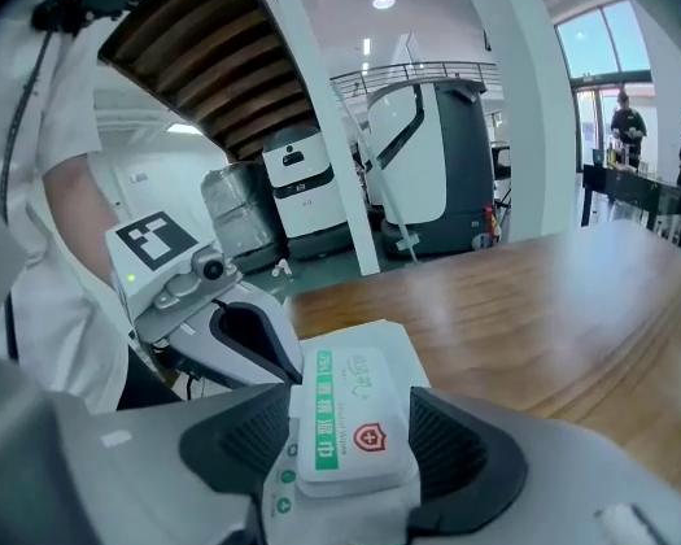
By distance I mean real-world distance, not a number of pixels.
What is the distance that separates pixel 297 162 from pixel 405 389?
1642mm

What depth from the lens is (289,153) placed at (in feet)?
4.518

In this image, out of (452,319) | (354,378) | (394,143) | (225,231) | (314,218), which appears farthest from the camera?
(225,231)

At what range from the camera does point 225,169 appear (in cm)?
160.8

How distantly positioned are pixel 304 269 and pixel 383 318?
1453mm

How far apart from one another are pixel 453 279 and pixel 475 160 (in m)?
1.059

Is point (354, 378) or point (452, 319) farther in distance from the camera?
point (452, 319)

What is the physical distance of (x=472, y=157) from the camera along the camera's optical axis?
885 mm

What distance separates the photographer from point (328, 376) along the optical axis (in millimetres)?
106

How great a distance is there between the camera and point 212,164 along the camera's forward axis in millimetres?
2078

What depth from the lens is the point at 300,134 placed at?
1351 mm

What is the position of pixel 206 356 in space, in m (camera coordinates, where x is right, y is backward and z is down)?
(-0.092, -0.112, 0.055)

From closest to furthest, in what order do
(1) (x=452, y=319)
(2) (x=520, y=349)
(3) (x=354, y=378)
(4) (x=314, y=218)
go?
(3) (x=354, y=378) → (2) (x=520, y=349) → (1) (x=452, y=319) → (4) (x=314, y=218)

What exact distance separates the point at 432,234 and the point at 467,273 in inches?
37.40

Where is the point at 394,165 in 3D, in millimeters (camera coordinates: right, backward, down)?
(303, -1031, -616)

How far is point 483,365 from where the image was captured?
149 millimetres

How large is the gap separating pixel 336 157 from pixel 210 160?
7.396 ft

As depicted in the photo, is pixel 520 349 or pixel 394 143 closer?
pixel 520 349

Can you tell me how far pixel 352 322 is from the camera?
0.264 metres

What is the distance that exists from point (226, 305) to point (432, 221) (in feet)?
3.893

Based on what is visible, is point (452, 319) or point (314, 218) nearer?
point (452, 319)

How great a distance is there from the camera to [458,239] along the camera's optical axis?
1094 mm

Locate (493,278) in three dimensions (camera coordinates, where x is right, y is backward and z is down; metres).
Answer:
(0.230, -0.248, 0.005)
